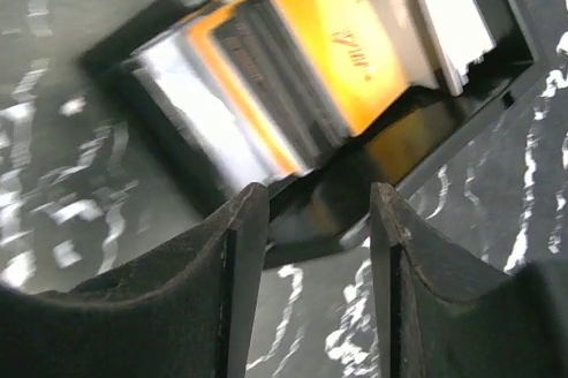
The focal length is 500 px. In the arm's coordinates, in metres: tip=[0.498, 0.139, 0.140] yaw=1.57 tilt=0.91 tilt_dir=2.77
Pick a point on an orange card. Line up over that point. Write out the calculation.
Orange card: pixel (336, 43)
Going straight down, the gripper lands at: (234, 163)
Error right in the picture: about 0.054 m
Error up in the picture: about 0.060 m
Picture right, in the arm's axes = (cos(yaw), sin(yaw)) = (cos(1.57), sin(1.57)) = (0.001, 1.000)
Picture up, in the arm's axes = (-sin(yaw), cos(yaw)) = (-1.000, 0.001)
Move = error right * picture right + error up * picture up = 0.054 * (0.001, 1.000) + 0.060 * (-1.000, 0.001) = (-0.060, 0.054) m
Goal = tip + move = (0.498, 0.139) + (-0.060, 0.054) = (0.438, 0.193) m
Distance to move = sqrt((-0.060)^2 + 0.054^2) = 0.081 m
Already lined up (within 0.02 m)? 0.081 >= 0.02, so no
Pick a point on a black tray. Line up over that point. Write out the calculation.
Black tray: pixel (475, 100)
Going straight down, the gripper lands at: (234, 163)
Error right in the picture: about 0.105 m
Error up in the picture: about 0.029 m
Picture right, in the arm's axes = (cos(yaw), sin(yaw)) = (cos(1.57), sin(1.57)) = (0.001, 1.000)
Picture up, in the arm's axes = (-sin(yaw), cos(yaw)) = (-1.000, 0.001)
Move = error right * picture right + error up * picture up = 0.105 * (0.001, 1.000) + 0.029 * (-1.000, 0.001) = (-0.029, 0.105) m
Goal = tip + move = (0.498, 0.139) + (-0.029, 0.105) = (0.469, 0.244) m
Distance to move = sqrt((-0.029)^2 + 0.105^2) = 0.109 m
Already lined up (within 0.02 m)? 0.109 >= 0.02, so no
